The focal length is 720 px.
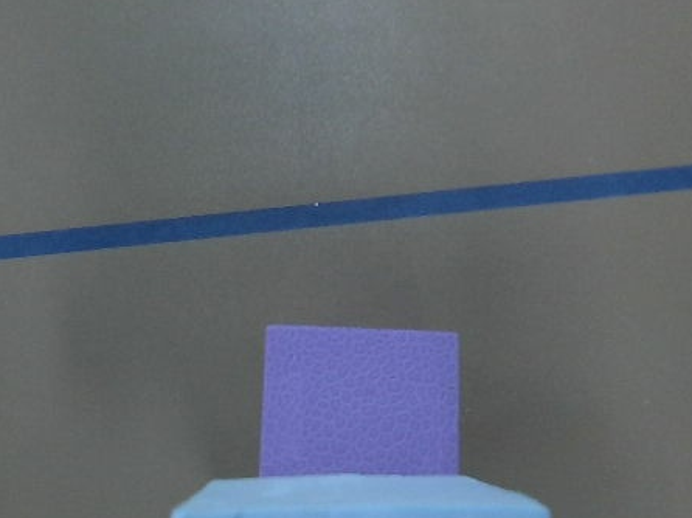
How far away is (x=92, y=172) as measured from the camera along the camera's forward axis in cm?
29.6

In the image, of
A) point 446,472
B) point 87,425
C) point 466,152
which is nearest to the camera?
point 446,472

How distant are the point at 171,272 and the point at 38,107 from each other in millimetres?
93

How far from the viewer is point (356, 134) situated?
30.4 centimetres

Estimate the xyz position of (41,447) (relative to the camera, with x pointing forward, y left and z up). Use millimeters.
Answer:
(271, 120, -74)

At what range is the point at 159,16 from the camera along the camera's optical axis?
0.312 meters

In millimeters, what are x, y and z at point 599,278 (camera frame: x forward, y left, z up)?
(295, -101, -8)

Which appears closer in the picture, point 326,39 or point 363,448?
point 363,448

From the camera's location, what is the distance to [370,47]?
313 mm

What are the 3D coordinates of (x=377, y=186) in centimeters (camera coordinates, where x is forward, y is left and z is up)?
(30.0, -1.3, 3.0)

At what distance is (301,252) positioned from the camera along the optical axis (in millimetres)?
292

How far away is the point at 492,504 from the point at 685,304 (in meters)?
0.216

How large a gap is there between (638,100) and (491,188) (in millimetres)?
73

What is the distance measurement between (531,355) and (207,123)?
0.537ft

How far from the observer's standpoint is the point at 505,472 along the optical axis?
0.907ft

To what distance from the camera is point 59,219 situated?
29.1 centimetres

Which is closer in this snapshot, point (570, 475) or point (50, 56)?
point (570, 475)

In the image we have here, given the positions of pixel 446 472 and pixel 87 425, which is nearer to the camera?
pixel 446 472

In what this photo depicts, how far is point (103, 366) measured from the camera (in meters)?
0.279

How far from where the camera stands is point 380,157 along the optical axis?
30.2 centimetres

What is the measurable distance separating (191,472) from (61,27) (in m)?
0.199

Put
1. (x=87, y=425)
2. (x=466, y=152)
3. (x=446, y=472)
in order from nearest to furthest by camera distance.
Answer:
1. (x=446, y=472)
2. (x=87, y=425)
3. (x=466, y=152)

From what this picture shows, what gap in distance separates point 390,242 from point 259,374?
0.075 meters
